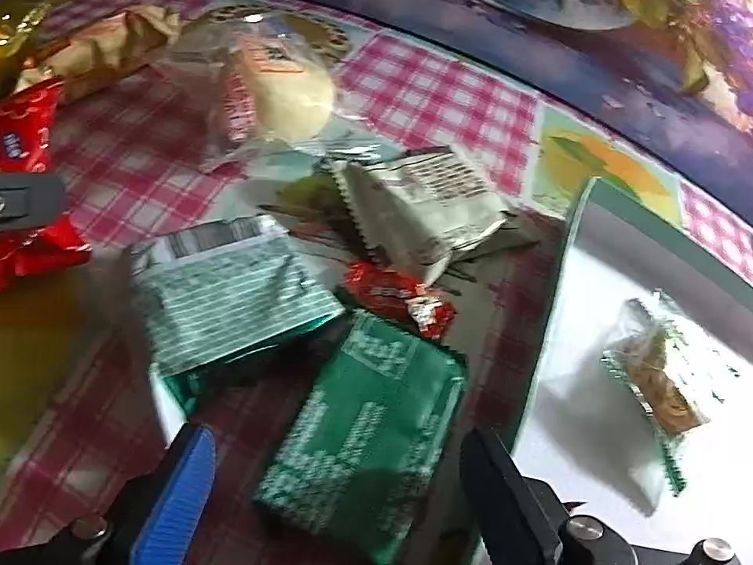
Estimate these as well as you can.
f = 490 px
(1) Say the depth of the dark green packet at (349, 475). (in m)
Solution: 0.121 metres.
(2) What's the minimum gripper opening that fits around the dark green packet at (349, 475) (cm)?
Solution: 4.1 centimetres.
